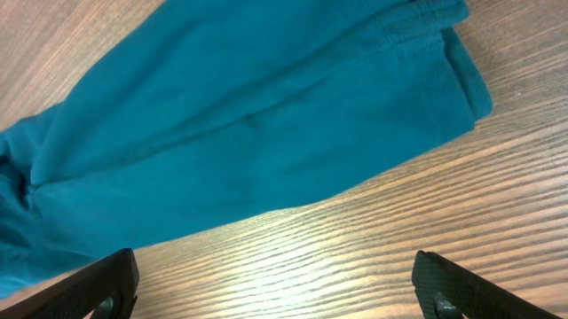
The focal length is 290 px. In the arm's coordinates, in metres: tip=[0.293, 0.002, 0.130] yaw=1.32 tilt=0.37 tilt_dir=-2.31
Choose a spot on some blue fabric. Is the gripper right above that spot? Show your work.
Blue fabric: pixel (261, 100)
Where the gripper would land: (341, 161)
Error right in the picture ~ -0.066 m
Error up in the picture ~ 0.045 m
Picture right, in the arm's axes = (cos(yaw), sin(yaw)) = (cos(1.32), sin(1.32)) = (0.248, 0.969)
Picture up, in the arm's axes = (-sin(yaw), cos(yaw)) = (-0.969, 0.248)
Move = error right * picture right + error up * picture up = -0.066 * (0.248, 0.969) + 0.045 * (-0.969, 0.248) = (-0.060, -0.053) m
New position = tip + move = (0.293, 0.002) + (-0.060, -0.053) = (0.233, -0.051) m
Length of the move = sqrt((-0.060)**2 + (-0.053)**2) = 0.080 m
Lined up (within 0.02 m)? 0.080 >= 0.02, so no
